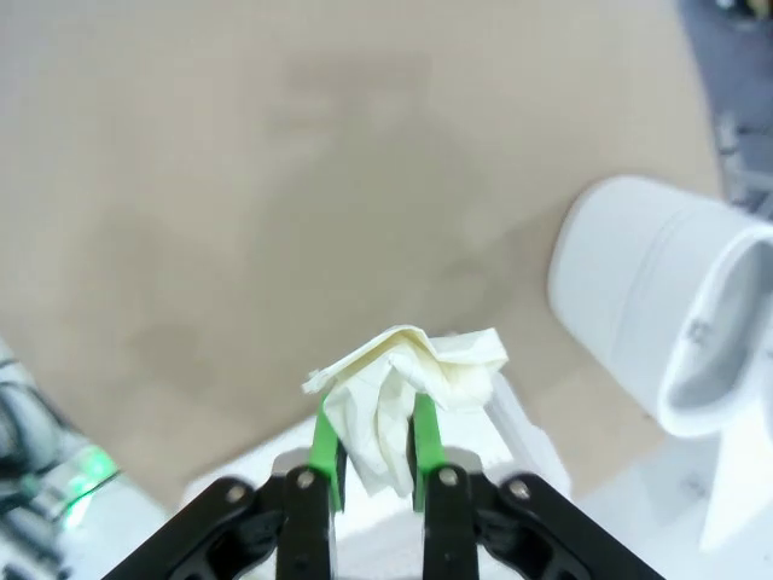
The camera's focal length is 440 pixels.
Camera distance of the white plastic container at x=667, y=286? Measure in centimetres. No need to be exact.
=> ~19 cm
